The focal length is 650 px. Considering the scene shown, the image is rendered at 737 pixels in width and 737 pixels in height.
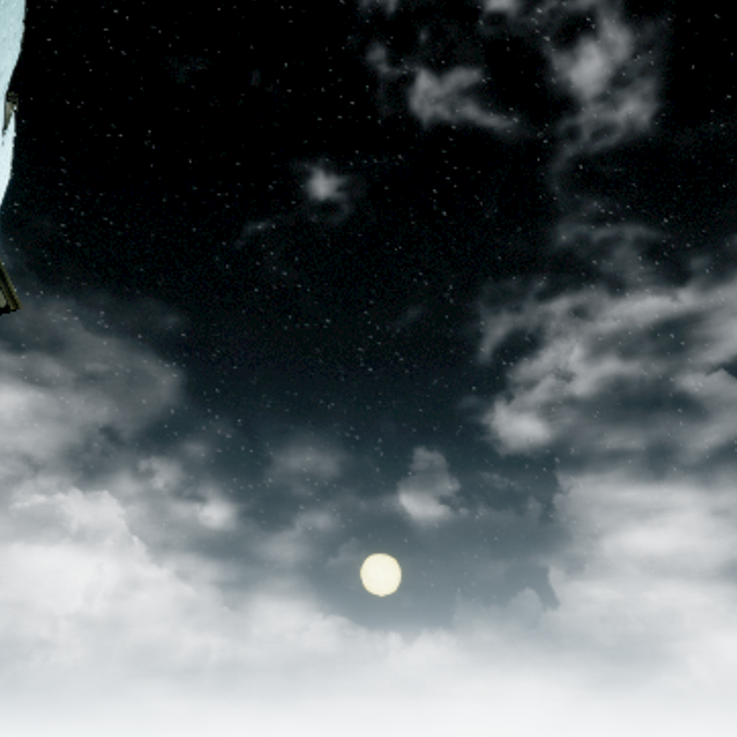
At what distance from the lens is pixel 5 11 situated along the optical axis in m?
6.55

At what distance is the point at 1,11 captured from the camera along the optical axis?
636cm

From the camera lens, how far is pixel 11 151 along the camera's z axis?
9.37 m

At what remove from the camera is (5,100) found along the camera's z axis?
25.6 ft
